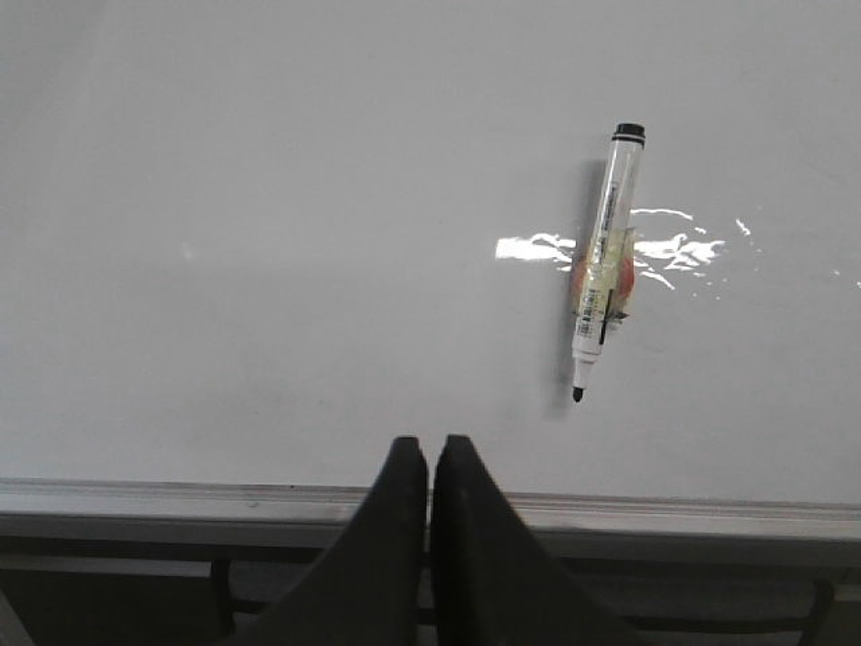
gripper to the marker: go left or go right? right
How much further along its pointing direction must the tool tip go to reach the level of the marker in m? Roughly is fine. ~0.21 m
